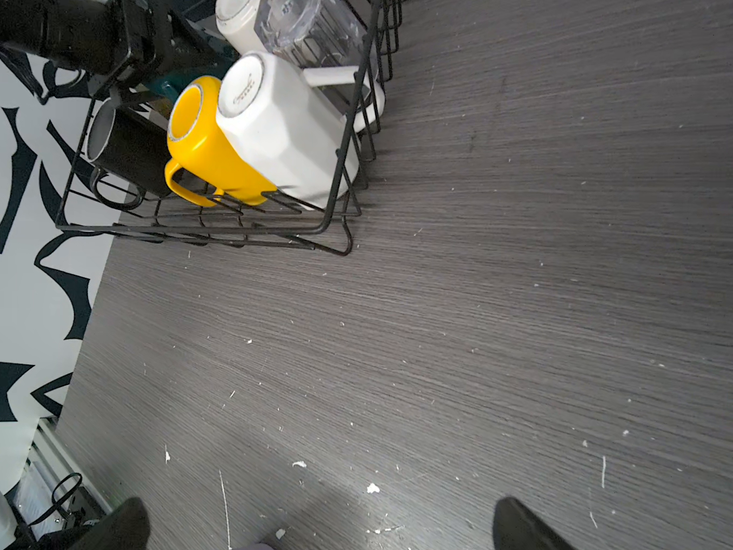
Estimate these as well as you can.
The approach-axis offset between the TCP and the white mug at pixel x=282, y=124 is 9 inches.
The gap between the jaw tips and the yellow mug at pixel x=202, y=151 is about 12 inches.
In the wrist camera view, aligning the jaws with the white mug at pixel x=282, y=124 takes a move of 1 inch to the left and 3 inches up.
